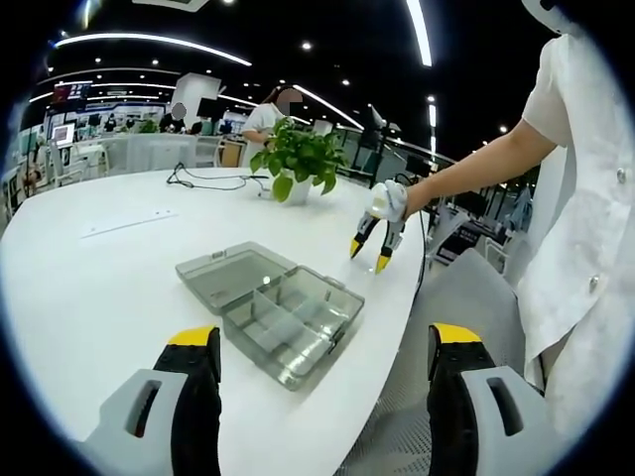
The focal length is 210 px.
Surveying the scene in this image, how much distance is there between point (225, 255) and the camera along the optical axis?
0.320 m

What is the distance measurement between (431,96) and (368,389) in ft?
15.328

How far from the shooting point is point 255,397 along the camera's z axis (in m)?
0.155

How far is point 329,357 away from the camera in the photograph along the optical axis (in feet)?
0.752

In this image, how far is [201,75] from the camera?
335.3 centimetres

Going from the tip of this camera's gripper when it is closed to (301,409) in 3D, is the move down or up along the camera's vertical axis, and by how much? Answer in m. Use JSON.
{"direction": "down", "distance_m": 0.114}

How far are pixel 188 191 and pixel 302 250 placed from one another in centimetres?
48.8

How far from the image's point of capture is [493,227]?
2274 millimetres

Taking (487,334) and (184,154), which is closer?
(487,334)

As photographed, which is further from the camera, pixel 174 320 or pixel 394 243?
pixel 394 243

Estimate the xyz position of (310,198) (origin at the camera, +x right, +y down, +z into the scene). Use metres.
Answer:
(-0.053, -0.170, 0.922)

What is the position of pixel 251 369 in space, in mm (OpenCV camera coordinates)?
(-76, 143, 184)

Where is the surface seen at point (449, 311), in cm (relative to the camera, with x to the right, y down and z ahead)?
(20.7, 12.1, 27.7)

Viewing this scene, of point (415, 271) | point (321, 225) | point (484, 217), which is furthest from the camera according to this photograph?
point (484, 217)

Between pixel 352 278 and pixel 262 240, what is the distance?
0.702 ft

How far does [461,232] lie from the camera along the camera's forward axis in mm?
2423

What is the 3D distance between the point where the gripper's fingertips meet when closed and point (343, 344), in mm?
165

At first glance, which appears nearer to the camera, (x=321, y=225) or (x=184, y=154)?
(x=321, y=225)

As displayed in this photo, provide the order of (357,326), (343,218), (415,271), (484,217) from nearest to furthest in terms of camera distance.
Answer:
(357,326) < (415,271) < (343,218) < (484,217)

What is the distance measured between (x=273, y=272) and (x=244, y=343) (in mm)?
146

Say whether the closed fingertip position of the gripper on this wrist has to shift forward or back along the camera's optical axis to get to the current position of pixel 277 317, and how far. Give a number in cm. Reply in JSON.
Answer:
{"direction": "forward", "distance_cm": 12.1}

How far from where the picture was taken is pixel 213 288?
0.245 m

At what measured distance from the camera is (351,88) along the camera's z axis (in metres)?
3.852

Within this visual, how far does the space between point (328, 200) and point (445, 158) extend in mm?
5170

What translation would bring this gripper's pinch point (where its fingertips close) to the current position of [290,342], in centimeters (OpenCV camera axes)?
(-4.2, 7.0, 11.4)

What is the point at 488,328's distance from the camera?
183 millimetres

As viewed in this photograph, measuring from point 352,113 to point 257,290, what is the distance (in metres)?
5.732
